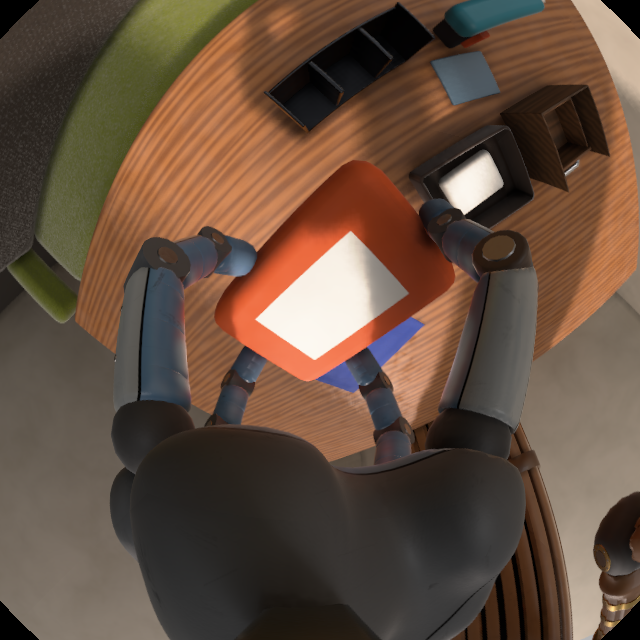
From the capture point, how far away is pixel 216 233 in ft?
0.390

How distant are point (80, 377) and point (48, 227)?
0.758 metres

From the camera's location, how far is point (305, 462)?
32mm

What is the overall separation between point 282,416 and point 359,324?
516 millimetres

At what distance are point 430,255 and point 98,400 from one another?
1480 mm

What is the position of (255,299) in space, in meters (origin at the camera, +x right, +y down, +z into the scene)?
(-0.038, -0.012, 0.150)

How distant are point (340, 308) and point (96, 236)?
0.443 metres

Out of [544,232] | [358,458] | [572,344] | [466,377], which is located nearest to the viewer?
[466,377]

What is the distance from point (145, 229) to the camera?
1.012 feet

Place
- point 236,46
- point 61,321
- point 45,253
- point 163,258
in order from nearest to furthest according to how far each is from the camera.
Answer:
point 163,258, point 236,46, point 61,321, point 45,253

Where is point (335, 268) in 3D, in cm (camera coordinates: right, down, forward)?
(0.8, -2.8, 13.6)

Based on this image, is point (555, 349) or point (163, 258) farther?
point (555, 349)

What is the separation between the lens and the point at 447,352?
0.468 meters

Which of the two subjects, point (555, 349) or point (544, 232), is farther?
point (555, 349)

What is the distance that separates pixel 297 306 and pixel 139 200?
325 mm

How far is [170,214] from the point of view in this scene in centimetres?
29.9

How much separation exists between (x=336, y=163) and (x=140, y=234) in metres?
0.305

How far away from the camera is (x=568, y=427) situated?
109.7 cm

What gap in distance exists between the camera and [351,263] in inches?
5.28

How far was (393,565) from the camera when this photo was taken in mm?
29

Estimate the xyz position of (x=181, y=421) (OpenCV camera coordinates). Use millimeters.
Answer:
(-33, 24, 51)

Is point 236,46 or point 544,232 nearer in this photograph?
point 236,46

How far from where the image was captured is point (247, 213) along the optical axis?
1.007 feet
